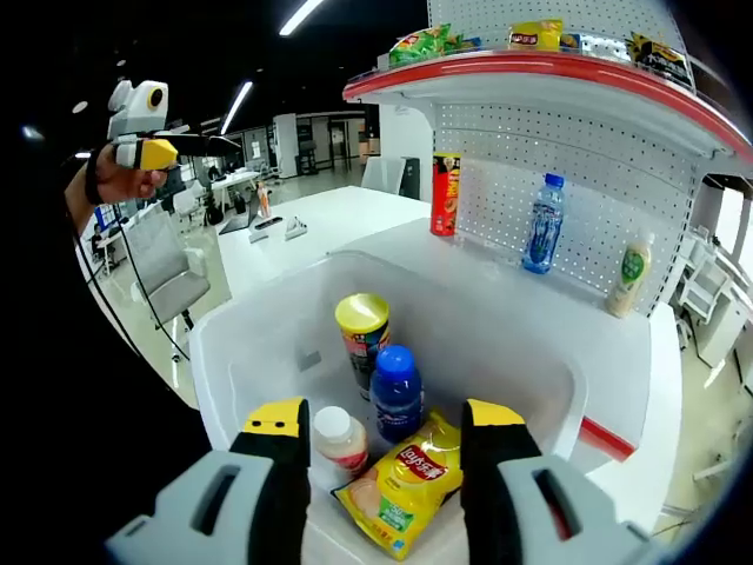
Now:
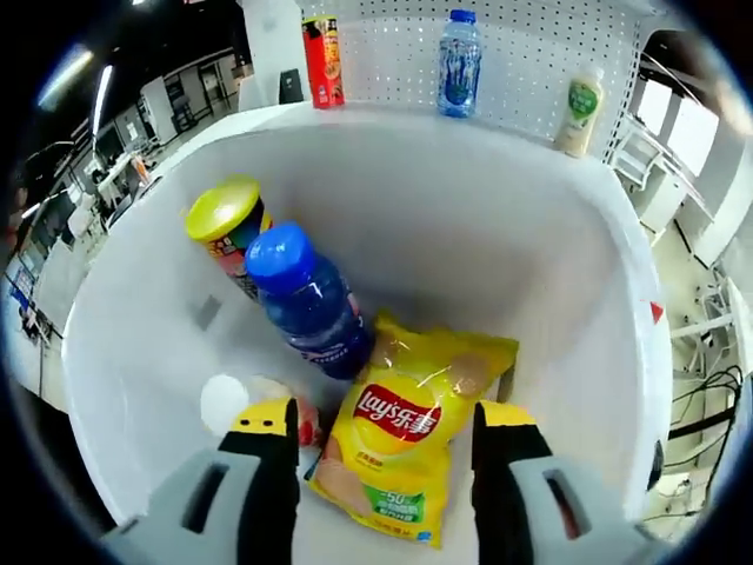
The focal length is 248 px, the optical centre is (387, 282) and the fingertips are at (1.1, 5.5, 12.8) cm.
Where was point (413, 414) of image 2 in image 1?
[430, 466]
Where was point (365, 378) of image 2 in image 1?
[410, 440]
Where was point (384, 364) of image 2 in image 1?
[425, 436]
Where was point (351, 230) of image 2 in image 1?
[435, 349]
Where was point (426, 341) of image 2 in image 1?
[455, 432]
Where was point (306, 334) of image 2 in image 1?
[388, 404]
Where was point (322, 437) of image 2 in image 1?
[365, 466]
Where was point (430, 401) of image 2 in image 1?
[443, 462]
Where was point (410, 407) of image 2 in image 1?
[430, 462]
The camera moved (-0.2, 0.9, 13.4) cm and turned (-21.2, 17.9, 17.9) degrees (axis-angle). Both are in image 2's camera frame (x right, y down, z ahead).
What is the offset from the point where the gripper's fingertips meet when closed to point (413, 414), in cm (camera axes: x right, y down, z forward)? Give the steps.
Same point in image 1: (430, 466)
Lens distortion: too large to triangulate
Depth by eye ~ 15.0 cm
Right of the camera ~ 1.8 cm
Down from the camera ~ 8.9 cm
Offset = (right, down, depth) - fingertips = (1.8, 8.9, 15.0) - (1.1, 5.5, 12.8) = (0.7, 3.4, 2.2) cm
If I closed now, would that point be between the fingertips? no
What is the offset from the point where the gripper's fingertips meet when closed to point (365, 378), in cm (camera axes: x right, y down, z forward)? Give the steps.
Same point in image 1: (410, 440)
Lens distortion: too large to triangulate
Depth by eye ~ 18.5 cm
Right of the camera ~ -1.7 cm
Down from the camera ~ 7.5 cm
Offset = (right, down, depth) - fingertips = (-1.7, 7.5, 18.5) - (1.1, 5.5, 12.8) = (-2.8, 2.0, 5.7) cm
If I closed now, would that point be between the fingertips? no
